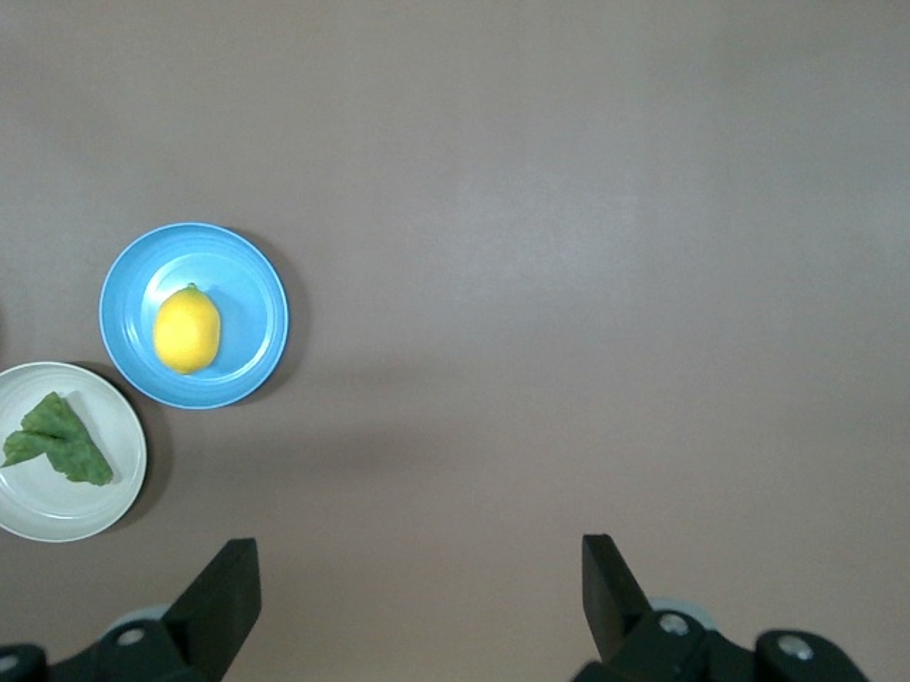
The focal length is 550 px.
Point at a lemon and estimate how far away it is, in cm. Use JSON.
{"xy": [186, 330], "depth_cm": 54.2}
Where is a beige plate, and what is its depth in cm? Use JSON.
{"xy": [57, 513], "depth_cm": 60.4}
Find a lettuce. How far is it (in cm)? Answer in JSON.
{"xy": [57, 439], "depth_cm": 58.6}
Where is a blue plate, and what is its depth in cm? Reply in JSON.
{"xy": [249, 283], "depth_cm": 59.4}
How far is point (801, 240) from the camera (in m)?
0.610
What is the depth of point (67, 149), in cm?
58.4
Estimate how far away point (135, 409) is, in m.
0.610
